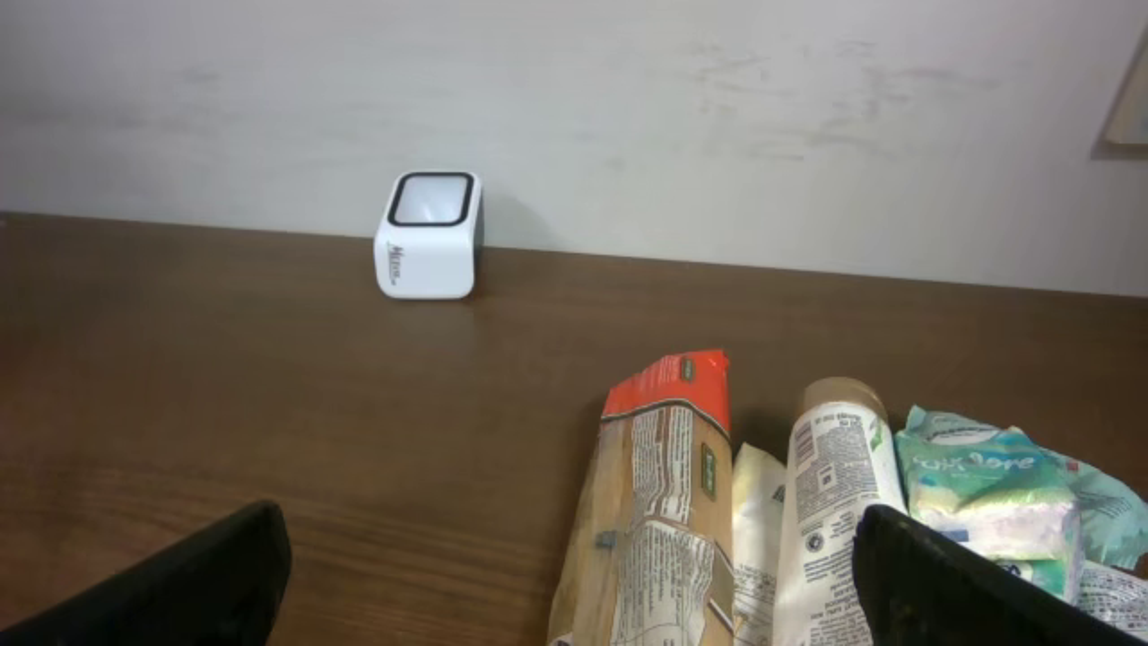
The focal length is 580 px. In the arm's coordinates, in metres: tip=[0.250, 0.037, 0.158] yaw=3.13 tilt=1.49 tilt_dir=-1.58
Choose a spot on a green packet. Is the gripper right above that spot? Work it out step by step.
Green packet: at (1114, 510)
Going straight down, the gripper lands: below the picture
Error right in the picture ≈ 0.252 m
Error up in the picture ≈ 0.129 m
Picture right, in the arm's axes = (cos(yaw), sin(yaw)) = (cos(3.13), sin(3.13)) = (-1.000, 0.012)
Picture up, in the arm's axes = (-sin(yaw), cos(yaw)) = (-0.012, -1.000)
Move = error right × picture right + error up × picture up = 0.252 × (-1.000, 0.012) + 0.129 × (-0.012, -1.000) = (-0.254, -0.126) m
Goal = tip + move = (0.250, 0.037) + (-0.254, -0.126) = (-0.004, -0.089) m
Length of the move = √((-0.254)² + (-0.126)²) = 0.284 m
Lined up (within 0.02 m)? 0.284 ≥ 0.02, so no
